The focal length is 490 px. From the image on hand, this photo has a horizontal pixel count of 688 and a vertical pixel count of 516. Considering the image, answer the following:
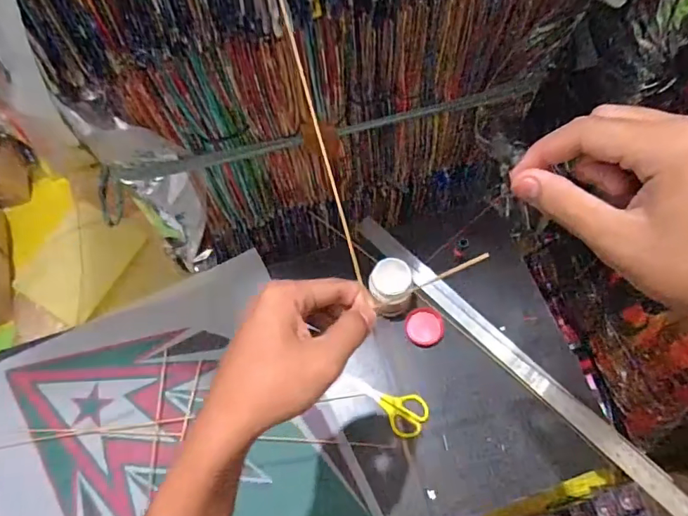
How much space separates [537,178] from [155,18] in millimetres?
372

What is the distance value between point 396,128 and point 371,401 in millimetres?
385

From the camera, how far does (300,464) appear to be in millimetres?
617

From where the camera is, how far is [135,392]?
66.9cm

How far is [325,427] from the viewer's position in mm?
628

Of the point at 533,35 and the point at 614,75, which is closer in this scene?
the point at 533,35

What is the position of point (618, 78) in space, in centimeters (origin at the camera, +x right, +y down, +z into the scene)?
(42.6, -27.8, 74.8)

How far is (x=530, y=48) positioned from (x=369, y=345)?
44.6cm

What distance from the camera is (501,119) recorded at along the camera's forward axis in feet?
2.419

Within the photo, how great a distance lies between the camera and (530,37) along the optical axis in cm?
61.6

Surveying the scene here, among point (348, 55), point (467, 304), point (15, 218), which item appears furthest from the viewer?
point (15, 218)

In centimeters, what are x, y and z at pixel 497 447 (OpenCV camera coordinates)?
(19.4, 23.9, 61.4)

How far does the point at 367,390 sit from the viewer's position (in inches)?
25.51

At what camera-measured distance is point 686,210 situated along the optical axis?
218mm

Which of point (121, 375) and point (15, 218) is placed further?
point (15, 218)

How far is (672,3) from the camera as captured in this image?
2.047ft

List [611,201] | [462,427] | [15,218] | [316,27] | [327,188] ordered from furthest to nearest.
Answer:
[15,218]
[327,188]
[462,427]
[316,27]
[611,201]

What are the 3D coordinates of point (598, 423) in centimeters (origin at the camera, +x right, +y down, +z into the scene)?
(32.2, 20.9, 61.1)

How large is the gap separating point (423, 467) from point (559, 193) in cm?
45.2

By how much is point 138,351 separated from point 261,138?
335mm

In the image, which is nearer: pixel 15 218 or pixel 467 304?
pixel 467 304

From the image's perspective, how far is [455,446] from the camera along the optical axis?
617mm

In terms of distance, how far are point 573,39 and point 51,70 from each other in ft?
2.385
